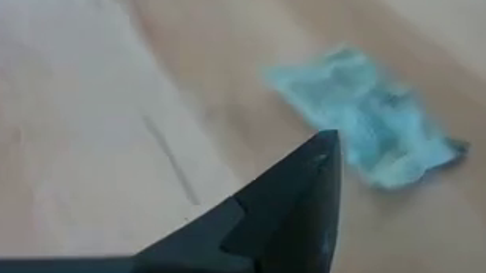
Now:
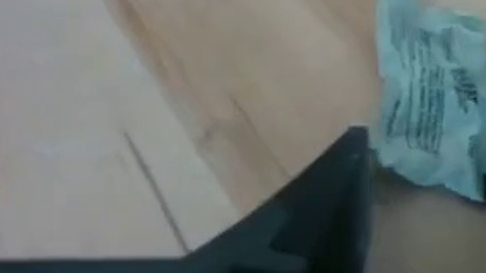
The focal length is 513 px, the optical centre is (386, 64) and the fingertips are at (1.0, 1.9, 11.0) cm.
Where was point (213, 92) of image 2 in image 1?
[214, 86]
